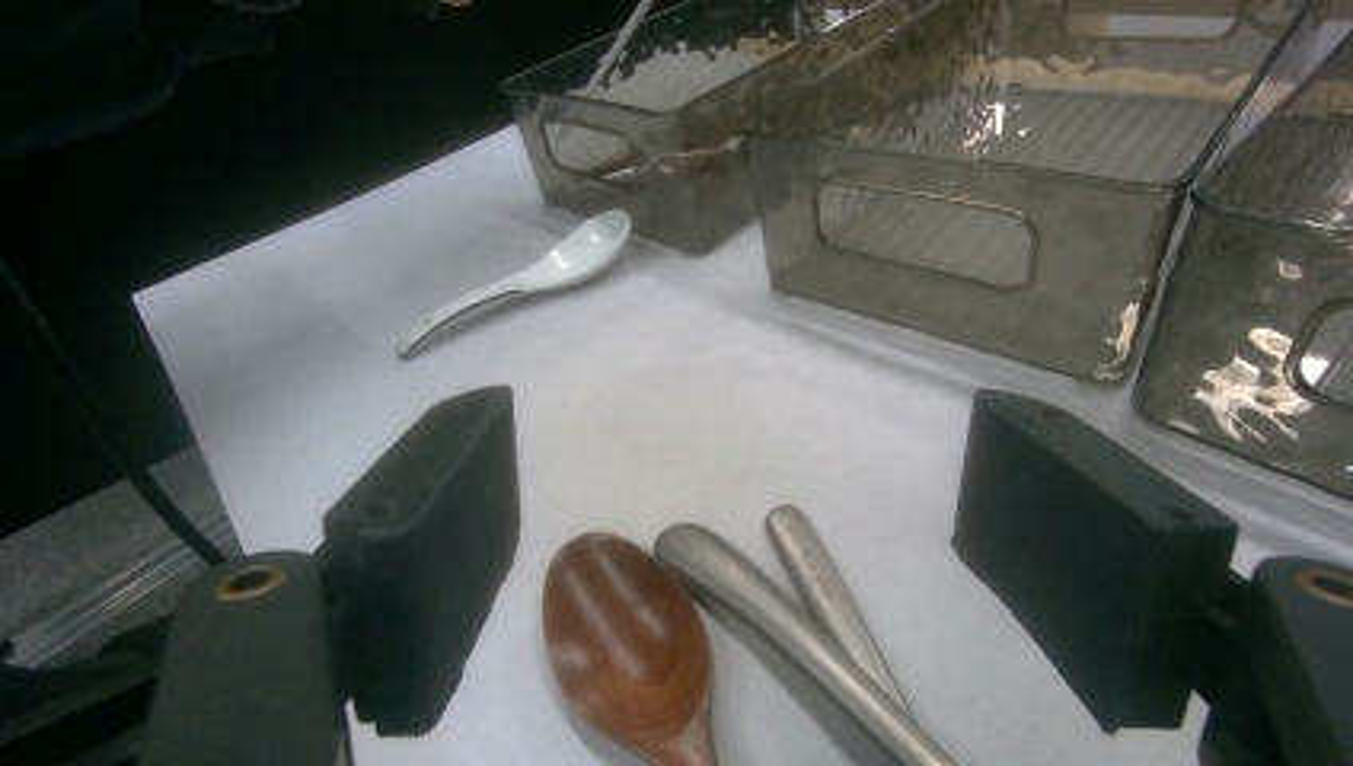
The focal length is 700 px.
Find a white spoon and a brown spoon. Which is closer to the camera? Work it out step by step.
White spoon: at (585, 253), depth: about 36.3 cm
Brown spoon: at (627, 643), depth: about 18.0 cm
Compare the depths: 18.0 < 36.3
Answer: brown spoon
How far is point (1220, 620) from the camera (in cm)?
6.4
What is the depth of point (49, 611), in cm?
120.8
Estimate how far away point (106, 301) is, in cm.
109.8
